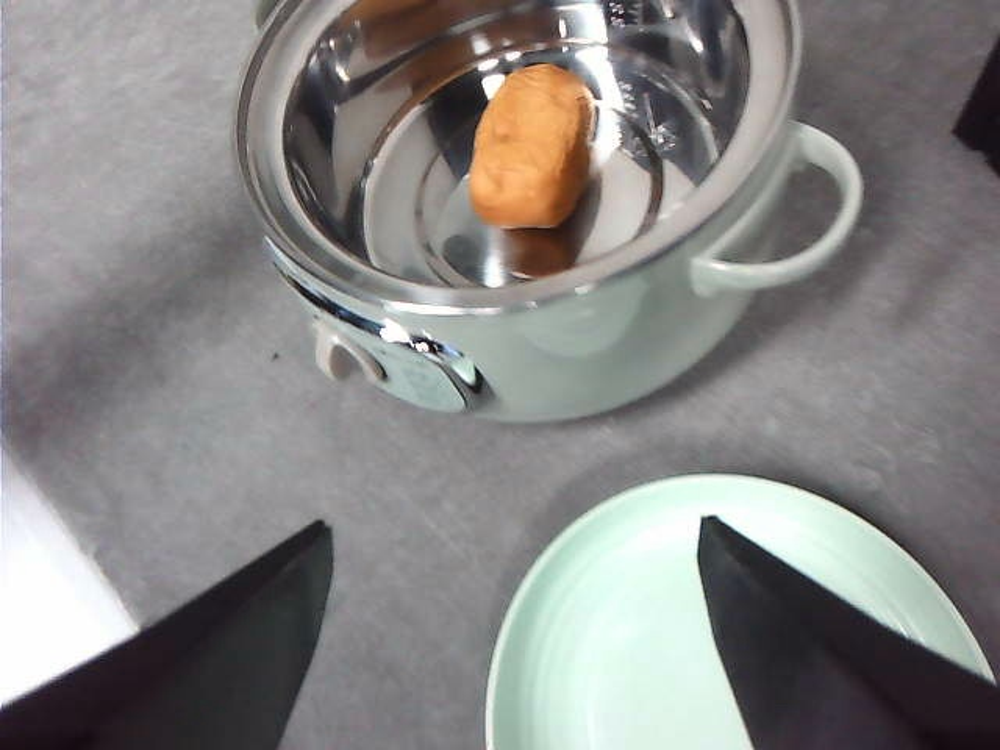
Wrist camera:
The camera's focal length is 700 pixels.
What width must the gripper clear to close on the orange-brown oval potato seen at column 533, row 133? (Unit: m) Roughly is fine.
About 0.05 m, judging by the image.

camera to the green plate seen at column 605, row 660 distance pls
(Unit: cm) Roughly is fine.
The green plate seen at column 605, row 660 sits about 32 cm away.

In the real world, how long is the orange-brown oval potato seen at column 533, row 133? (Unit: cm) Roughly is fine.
Looks like 8 cm.

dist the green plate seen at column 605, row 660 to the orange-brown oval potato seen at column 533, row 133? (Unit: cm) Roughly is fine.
That's roughly 24 cm.

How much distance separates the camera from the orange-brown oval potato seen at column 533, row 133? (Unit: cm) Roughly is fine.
Maybe 32 cm.

